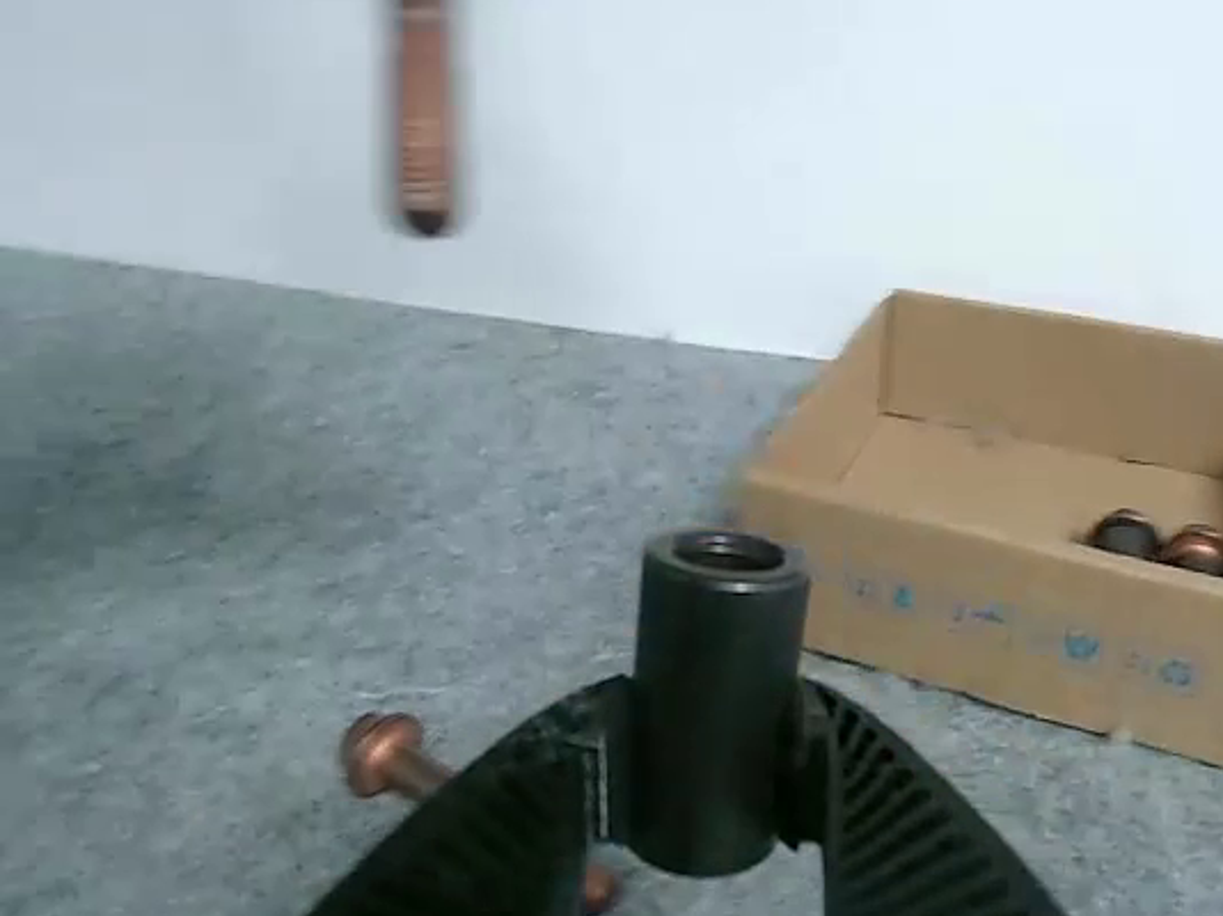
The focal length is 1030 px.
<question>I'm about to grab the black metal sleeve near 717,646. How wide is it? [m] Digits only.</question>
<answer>0.018</answer>
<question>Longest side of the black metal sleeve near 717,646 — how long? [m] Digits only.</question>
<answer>0.039</answer>
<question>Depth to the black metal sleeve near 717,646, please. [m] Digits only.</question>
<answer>0.109</answer>
